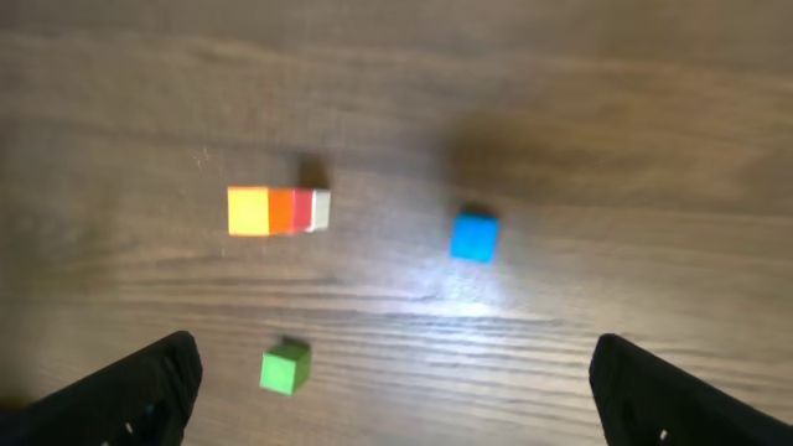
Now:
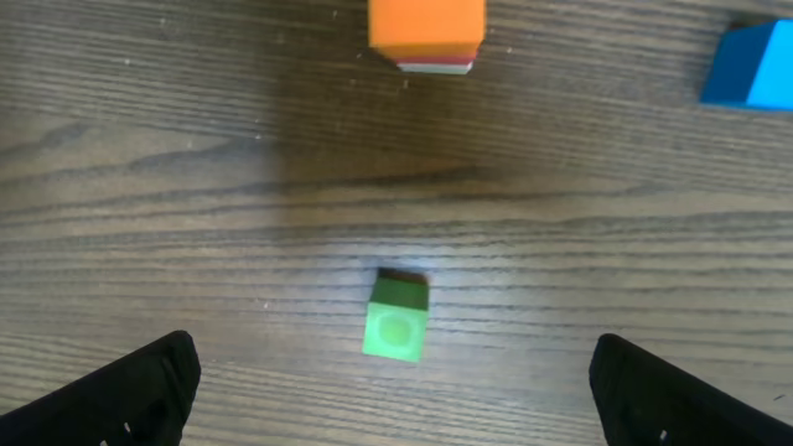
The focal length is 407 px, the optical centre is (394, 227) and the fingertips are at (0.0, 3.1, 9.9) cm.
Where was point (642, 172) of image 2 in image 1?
[428, 288]
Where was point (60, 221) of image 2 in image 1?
[117, 292]
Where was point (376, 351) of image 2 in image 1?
[268, 385]
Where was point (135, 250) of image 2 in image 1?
[154, 312]
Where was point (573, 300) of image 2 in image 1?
[396, 367]
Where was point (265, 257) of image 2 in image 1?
[223, 322]
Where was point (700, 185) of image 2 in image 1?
[463, 299]
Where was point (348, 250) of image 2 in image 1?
[267, 322]
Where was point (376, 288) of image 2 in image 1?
[275, 346]
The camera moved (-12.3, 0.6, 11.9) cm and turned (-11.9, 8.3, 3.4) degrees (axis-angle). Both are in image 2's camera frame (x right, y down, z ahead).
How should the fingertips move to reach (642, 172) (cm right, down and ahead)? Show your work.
Match in image 1: (428, 288)
Lens distortion: small
Without the rotation = (428, 288) rotated by (11.9, -8.3, -3.4) degrees = (370, 203)
Shift in x = 370 - 642 = -272 px
Pixels from centre = 370 - 394 = -24 px
Depth = (focal length * move right - pixels from centre * move ahead) / shift = (407 * (-12.3) - (-24) * 11.9) / (-272) = (-5006.1 - (-285.6)) / (-272) = -4720.5 / (-272) = 17.4 cm
Right of the camera = (x - centre x) * depth / focal length = (642 - 394) * 17.4 / 407 = 10.6 cm
Down from the camera = (y - centre y) * depth / focal length = (172 - 227) * 17.4 / 407 = -2.4 cm
Offset = (right, down, depth) - fingertips = (10.6, -2.4, 17.4) - (0.0, 3.1, 9.9) = (10.6, -5.5, 7.5) cm
If I closed now, would that point be between the fingertips? no
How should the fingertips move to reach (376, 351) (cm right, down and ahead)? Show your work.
Match in image 1: (268, 385)
Lens distortion: small
Without the rotation = (268, 385) rotated by (11.9, -8.3, -3.4) degrees = (217, 308)
Shift in x = 217 - 376 = -159 px
Pixels from centre = 217 - 394 = -177 px
Depth = (focal length * move right - pixels from centre * move ahead) / shift = (407 * (-12.3) - (-177) * 11.9) / (-159) = (-5006.1 - (-2106.3)) / (-159) = -2899.8 / (-159) = 18.2 cm
Right of the camera = (x - centre x) * depth / focal length = (376 - 394) * 18.2 / 407 = -0.8 cm
Down from the camera = (y - centre y) * depth / focal length = (351 - 227) * 18.2 / 407 = 5.5 cm
Offset = (right, down, depth) - fingertips = (-0.8, 5.5, 18.2) - (0.0, 3.1, 9.9) = (-0.8, 2.4, 8.3) cm
If I closed now, would that point be between the fingertips? no
